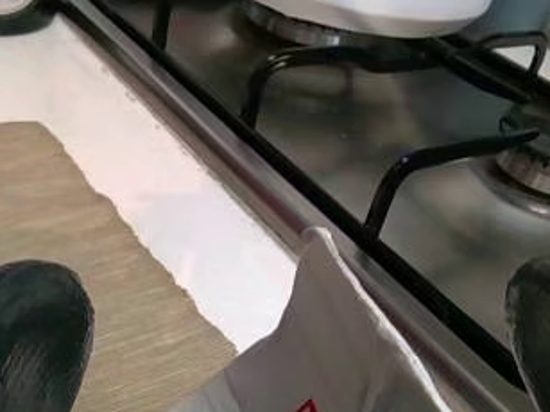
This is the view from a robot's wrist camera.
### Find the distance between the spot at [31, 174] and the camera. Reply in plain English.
The spot at [31, 174] lies at roughly 30.2 centimeters from the camera.

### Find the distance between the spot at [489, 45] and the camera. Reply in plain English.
The spot at [489, 45] lies at roughly 50.8 centimeters from the camera.

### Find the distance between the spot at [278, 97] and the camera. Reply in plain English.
The spot at [278, 97] lies at roughly 39.7 centimeters from the camera.

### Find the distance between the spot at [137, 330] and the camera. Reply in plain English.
The spot at [137, 330] lies at roughly 24.0 centimeters from the camera.

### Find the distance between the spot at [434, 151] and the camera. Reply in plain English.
The spot at [434, 151] lies at roughly 29.7 centimeters from the camera.

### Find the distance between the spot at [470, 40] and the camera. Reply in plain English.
The spot at [470, 40] lies at roughly 57.5 centimeters from the camera.

